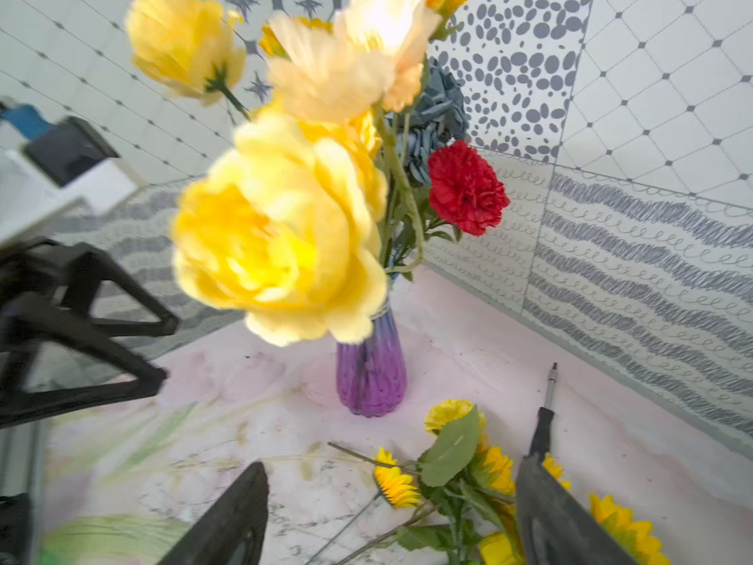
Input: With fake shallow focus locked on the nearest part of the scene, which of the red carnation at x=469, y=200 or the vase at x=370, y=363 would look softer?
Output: the vase
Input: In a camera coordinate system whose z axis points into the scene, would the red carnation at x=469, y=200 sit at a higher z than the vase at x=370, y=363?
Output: no
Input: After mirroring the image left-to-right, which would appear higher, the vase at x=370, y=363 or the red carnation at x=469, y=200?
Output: the red carnation
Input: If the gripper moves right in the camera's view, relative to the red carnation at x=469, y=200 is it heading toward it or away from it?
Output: toward it
